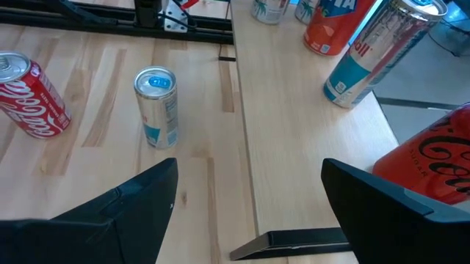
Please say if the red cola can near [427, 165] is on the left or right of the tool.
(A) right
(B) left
A
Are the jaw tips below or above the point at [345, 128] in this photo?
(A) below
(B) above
A
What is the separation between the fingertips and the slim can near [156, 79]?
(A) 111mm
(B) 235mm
B
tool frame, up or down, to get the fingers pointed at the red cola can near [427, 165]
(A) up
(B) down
B
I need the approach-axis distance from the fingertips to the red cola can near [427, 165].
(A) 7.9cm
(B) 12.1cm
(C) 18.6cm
A
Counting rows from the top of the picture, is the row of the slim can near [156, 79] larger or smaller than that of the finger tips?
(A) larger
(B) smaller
B
